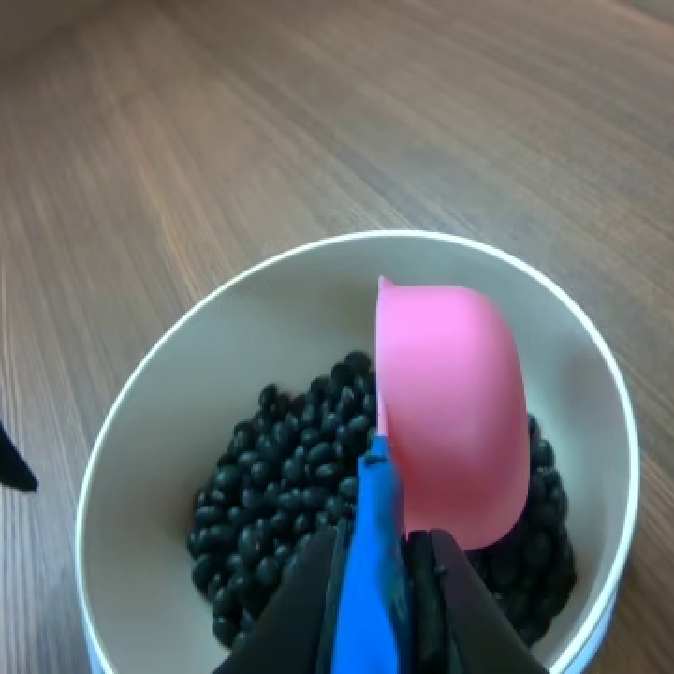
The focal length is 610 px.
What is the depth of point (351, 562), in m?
0.077
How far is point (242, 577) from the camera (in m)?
0.198
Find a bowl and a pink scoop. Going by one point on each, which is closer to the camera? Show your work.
Bowl: pixel (278, 324), depth ≈ 24.1 cm
Pink scoop: pixel (450, 371), depth ≈ 14.1 cm
Compare the depths: 14.1 < 24.1
Closer: pink scoop
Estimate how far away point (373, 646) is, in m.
0.062
